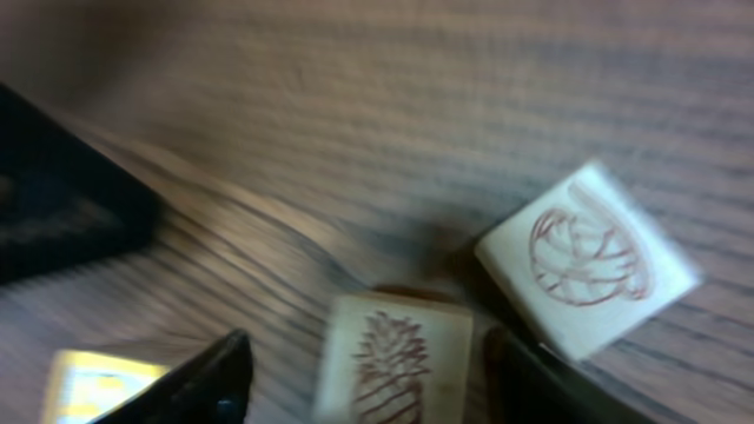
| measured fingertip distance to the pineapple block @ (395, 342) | 0.016 meters. |
